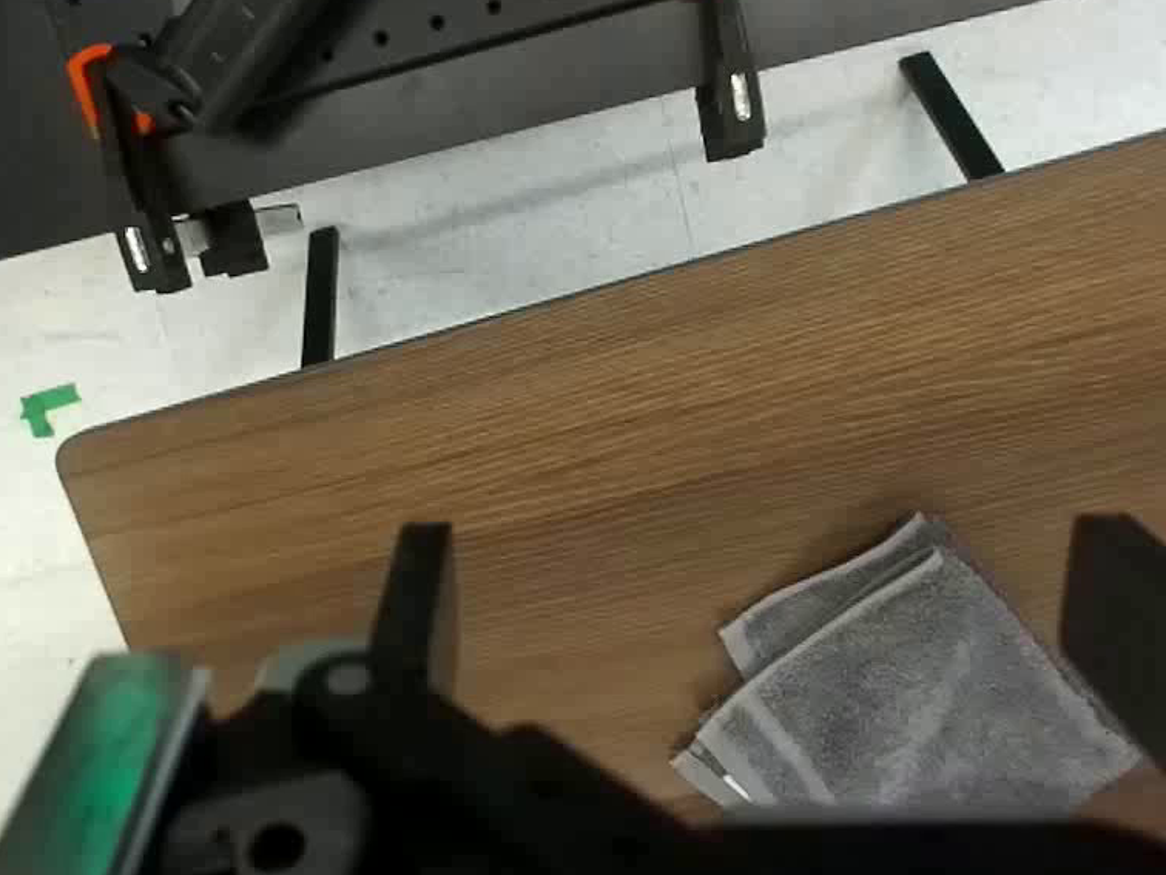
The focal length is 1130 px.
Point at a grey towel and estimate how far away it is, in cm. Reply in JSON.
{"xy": [791, 614], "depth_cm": 61.1}
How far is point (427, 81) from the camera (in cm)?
57.1
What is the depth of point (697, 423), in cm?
59.1
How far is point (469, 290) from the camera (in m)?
1.290
